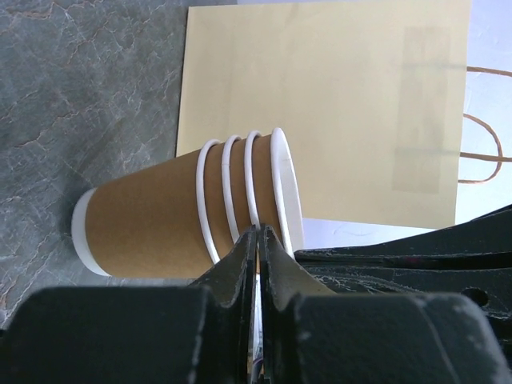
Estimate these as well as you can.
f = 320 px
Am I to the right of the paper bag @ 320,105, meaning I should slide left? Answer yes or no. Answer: no
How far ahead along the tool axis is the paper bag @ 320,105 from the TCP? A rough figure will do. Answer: about 18 cm
